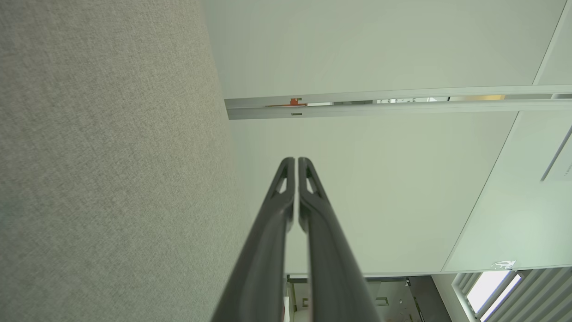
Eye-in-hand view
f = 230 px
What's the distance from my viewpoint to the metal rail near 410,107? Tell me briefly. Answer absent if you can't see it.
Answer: Looks like 27.9 inches.
